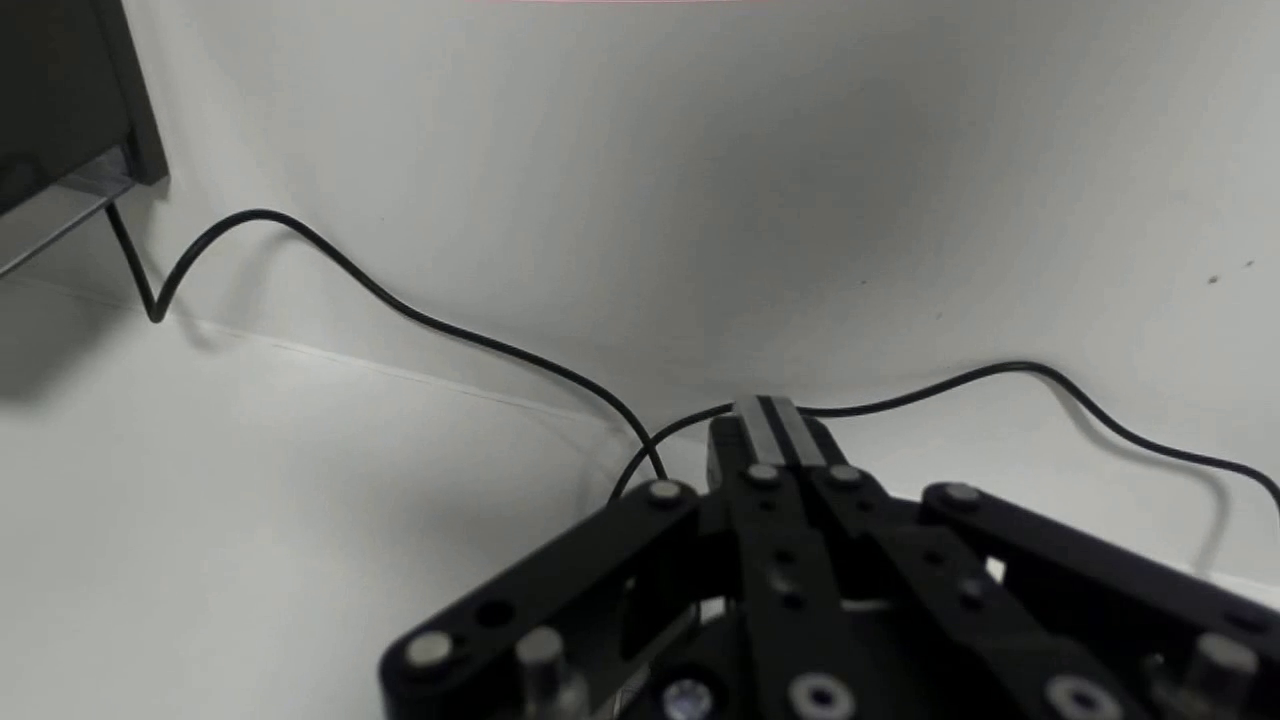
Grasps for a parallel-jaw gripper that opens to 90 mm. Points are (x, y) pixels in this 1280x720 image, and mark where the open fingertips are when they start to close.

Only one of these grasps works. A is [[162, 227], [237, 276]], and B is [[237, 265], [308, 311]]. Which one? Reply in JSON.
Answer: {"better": "A", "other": "misses"}

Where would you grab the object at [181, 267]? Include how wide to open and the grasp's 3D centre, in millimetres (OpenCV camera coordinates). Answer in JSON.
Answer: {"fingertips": [[172, 254], [216, 282]], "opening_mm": 30, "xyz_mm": [-284, -59, 448]}

